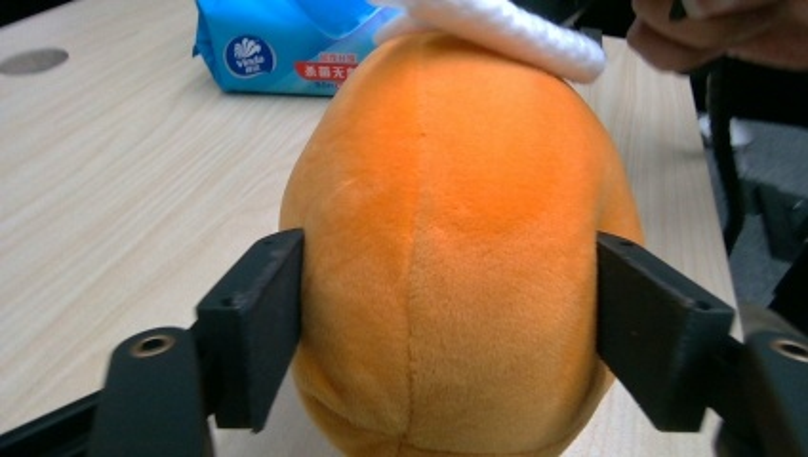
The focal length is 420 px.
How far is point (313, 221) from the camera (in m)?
0.082
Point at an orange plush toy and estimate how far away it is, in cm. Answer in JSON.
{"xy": [458, 189], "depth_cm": 7.3}
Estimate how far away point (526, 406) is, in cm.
6.8
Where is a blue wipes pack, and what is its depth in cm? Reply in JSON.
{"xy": [279, 46], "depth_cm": 27.9}
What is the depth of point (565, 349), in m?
0.071
